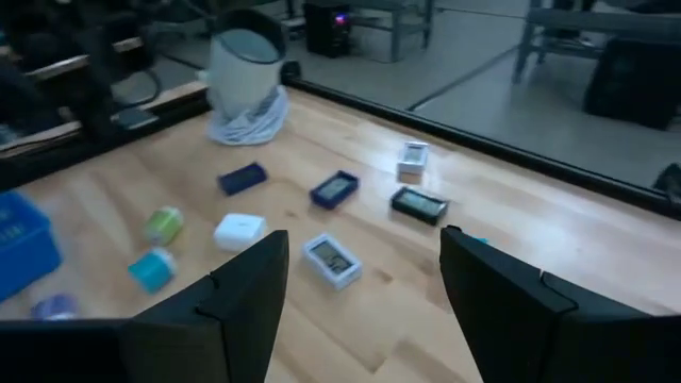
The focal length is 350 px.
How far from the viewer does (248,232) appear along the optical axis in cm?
37.4

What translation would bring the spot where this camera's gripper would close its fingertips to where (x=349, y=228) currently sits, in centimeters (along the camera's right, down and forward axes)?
(0.2, 2.7, 30.1)

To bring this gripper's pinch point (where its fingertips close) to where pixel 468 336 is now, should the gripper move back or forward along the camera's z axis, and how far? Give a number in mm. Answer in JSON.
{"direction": "back", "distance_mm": 21}

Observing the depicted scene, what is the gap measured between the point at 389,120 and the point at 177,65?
337.6 cm

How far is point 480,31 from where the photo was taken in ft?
13.195

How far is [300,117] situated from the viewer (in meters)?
0.648

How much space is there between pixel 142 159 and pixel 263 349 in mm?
570

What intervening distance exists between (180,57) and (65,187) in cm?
351.6

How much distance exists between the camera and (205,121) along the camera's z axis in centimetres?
65.2

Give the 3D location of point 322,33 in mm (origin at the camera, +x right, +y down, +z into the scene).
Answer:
(-158, -1560, 3464)

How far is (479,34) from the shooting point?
12.970ft

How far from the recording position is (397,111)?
2.013 ft

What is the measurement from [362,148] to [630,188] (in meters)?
0.350

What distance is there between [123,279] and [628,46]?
2.679 m

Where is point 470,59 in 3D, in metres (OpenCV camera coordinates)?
(1.285, -1.270, 3.364)

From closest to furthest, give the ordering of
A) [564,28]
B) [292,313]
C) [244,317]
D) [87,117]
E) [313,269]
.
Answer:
[244,317], [292,313], [313,269], [87,117], [564,28]

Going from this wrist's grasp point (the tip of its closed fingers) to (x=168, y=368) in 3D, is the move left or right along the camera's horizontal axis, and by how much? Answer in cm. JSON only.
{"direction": "left", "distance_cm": 3.2}

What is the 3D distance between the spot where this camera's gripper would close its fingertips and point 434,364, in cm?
22.2

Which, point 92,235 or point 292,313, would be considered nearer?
point 292,313

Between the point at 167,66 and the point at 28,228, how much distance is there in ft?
11.221

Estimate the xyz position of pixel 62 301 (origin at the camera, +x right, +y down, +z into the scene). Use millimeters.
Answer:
(-253, 103, 315)

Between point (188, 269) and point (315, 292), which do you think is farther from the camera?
point (188, 269)

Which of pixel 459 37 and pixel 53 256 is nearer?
pixel 53 256

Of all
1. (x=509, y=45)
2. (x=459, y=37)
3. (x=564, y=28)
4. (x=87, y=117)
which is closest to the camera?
(x=87, y=117)

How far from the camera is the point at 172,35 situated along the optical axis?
4.164 metres

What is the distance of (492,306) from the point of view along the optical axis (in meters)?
0.077

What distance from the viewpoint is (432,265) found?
1.183 ft
